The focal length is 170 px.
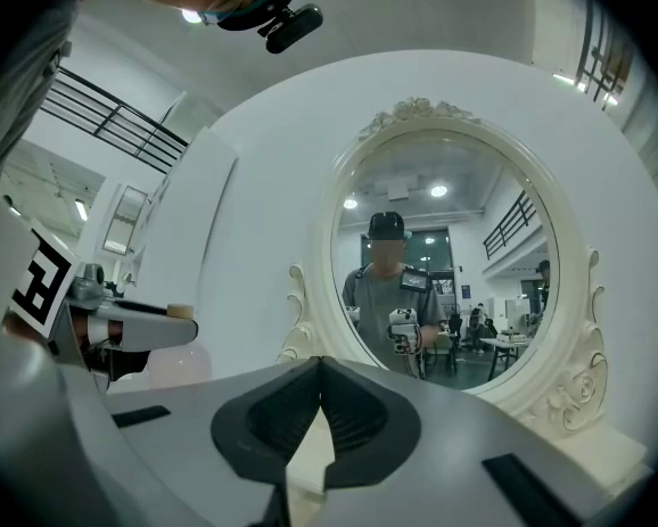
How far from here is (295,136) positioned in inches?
23.97

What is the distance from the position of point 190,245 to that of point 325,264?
63.9 centimetres

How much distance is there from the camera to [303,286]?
337mm

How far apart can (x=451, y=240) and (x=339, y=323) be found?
0.858 feet

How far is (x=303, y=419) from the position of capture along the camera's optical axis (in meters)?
0.076

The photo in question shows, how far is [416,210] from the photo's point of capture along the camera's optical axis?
0.336 m

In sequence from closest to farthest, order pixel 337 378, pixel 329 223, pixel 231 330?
pixel 337 378
pixel 329 223
pixel 231 330

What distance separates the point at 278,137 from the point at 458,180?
74.0 centimetres

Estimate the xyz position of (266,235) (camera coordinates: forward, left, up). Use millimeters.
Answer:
(497, 187, 87)

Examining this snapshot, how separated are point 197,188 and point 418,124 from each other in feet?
2.836

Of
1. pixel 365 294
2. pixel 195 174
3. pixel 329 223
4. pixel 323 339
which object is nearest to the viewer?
pixel 323 339

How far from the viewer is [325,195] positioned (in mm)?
390

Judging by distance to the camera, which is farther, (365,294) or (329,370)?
(365,294)

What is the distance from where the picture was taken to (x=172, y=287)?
1.688ft

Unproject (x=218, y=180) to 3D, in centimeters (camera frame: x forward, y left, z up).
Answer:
(72.5, 55.1, 42.6)

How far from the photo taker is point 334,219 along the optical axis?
379mm

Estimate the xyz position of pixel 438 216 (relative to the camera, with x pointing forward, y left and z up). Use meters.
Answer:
(0.313, -0.222, 0.096)

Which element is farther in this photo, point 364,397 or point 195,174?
point 195,174

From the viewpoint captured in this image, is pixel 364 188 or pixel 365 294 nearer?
pixel 365 294

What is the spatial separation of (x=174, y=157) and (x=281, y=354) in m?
4.017

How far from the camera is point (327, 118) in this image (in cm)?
55.5

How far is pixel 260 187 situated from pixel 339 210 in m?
0.390

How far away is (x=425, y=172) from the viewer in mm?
347
